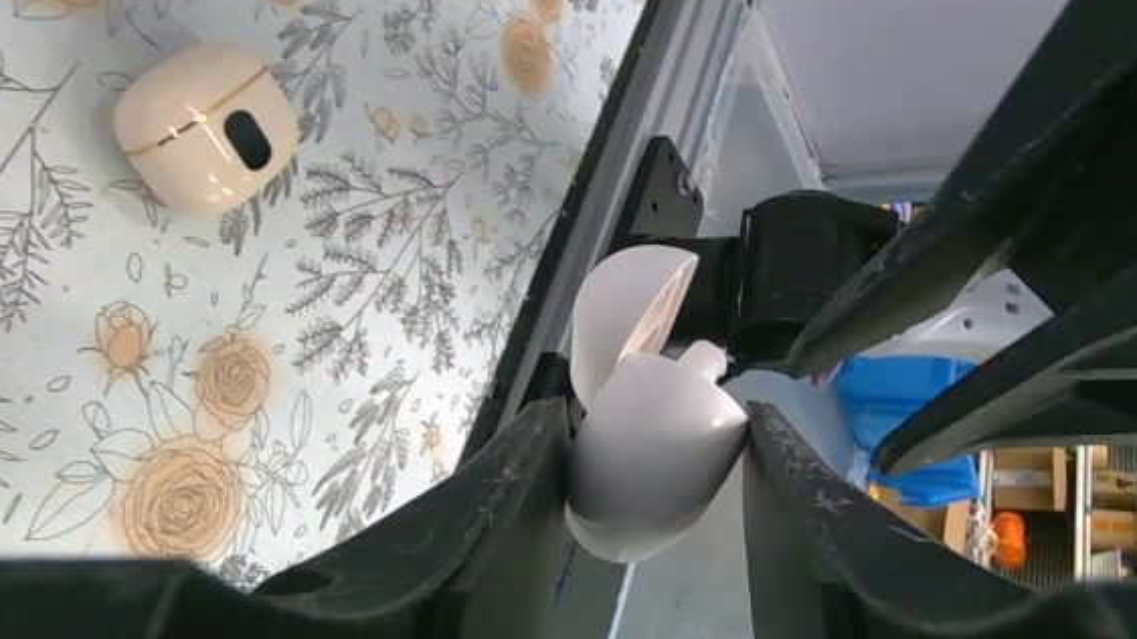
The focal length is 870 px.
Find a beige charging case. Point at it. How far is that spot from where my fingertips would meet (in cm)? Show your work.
Where the fingertips would meet: pixel (650, 420), depth ≈ 14.9 cm
Beige charging case: pixel (203, 120), depth ≈ 25.4 cm
Forward = object depth - fingertip depth = 25.4 - 14.9 = 10.5 cm
Right of the fingertips ≈ -13.3 cm
Down from the fingertips ≈ -7.5 cm
Total distance = sqrt(forward^2 + right^2 + down^2) = sqrt(10.5^2 + (-13.3)^2 + (-7.5)^2) = 18.5 cm
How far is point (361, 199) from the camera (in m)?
0.337
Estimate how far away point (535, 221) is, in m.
0.436
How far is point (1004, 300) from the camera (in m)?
0.427
